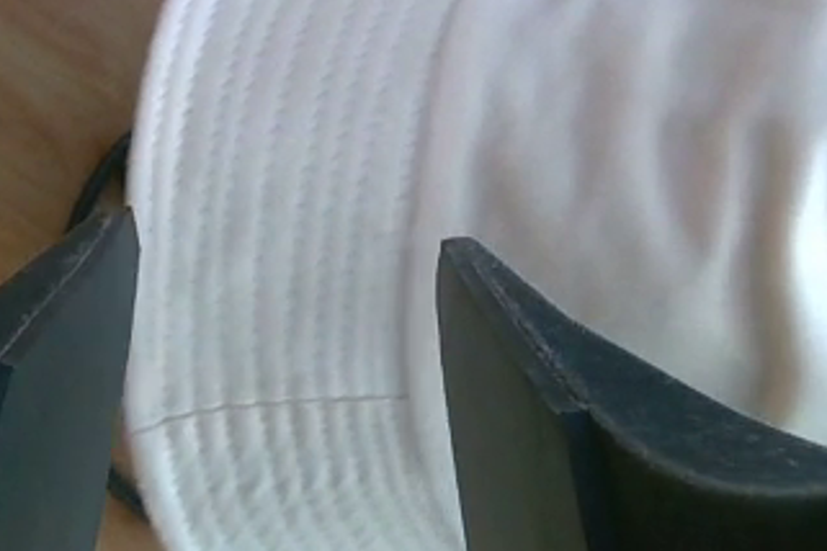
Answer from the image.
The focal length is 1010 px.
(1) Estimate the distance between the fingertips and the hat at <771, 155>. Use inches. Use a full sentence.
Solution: The hat at <771, 155> lies roughly 4in from the fingertips.
